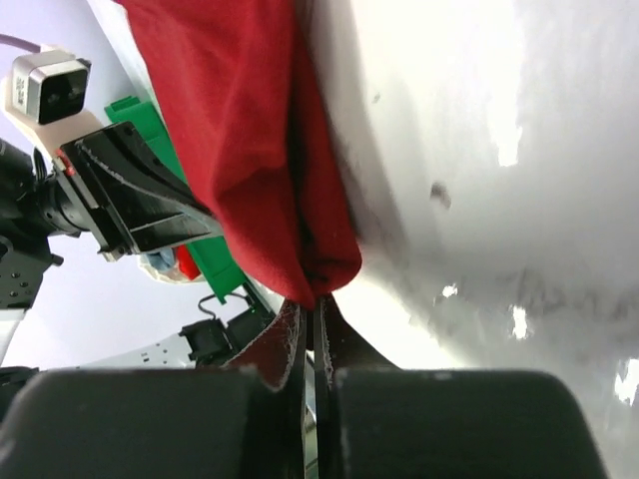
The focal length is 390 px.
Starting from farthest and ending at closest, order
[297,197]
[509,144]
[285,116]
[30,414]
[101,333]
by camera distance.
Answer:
[101,333] > [297,197] > [285,116] > [509,144] > [30,414]

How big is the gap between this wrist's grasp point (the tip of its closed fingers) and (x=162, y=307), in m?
0.861

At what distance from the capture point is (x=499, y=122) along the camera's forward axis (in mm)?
65

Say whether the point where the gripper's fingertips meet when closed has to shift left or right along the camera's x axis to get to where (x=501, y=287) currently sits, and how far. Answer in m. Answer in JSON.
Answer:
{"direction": "right", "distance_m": 0.043}

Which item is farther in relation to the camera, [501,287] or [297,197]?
[297,197]

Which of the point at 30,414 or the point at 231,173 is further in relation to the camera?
the point at 231,173

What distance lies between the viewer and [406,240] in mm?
114

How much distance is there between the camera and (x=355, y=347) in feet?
0.288

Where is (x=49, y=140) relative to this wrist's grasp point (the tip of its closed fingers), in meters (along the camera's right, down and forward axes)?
(-0.199, -0.096, 0.140)

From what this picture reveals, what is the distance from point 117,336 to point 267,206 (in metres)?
0.904

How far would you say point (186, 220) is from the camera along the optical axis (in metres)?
0.316

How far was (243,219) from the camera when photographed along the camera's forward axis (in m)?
0.124

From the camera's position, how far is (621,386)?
2.81 inches

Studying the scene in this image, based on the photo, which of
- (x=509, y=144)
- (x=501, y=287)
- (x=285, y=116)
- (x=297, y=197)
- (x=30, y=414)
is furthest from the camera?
(x=297, y=197)

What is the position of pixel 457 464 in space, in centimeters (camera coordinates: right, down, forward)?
(1.1, 1.7, 3.0)

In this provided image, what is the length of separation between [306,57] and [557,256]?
0.079 meters

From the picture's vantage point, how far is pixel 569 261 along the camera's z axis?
67 millimetres

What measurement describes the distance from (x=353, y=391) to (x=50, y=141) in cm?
33.9

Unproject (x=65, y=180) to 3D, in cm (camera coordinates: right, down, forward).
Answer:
(-19.1, -4.6, 29.2)

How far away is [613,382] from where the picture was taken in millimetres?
72

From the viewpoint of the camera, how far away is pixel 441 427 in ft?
0.103

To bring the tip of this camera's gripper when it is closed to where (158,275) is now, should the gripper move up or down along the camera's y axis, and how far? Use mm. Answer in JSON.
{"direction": "down", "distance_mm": 41}

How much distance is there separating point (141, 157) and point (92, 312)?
26.33 inches

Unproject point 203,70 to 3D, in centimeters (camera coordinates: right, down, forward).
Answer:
(-3.8, -5.6, 12.8)

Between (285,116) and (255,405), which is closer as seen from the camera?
(255,405)

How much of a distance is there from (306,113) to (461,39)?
0.058 m

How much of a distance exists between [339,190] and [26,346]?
93.6cm
